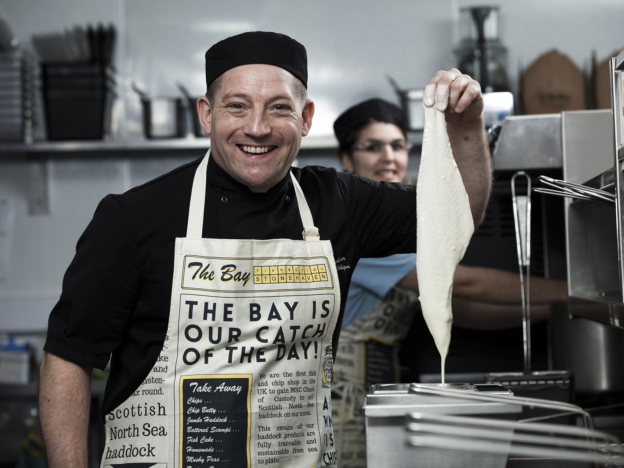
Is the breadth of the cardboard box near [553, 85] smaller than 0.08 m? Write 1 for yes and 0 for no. 0
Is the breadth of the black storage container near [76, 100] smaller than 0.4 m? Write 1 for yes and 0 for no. 1
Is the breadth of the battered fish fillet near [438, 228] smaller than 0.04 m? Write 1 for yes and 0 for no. 0
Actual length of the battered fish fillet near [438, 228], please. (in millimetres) Roughly 442 mm at its longest.
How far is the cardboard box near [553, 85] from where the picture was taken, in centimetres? I'd say 264.1 cm.
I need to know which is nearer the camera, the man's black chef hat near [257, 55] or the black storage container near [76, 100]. The closer one is the man's black chef hat.
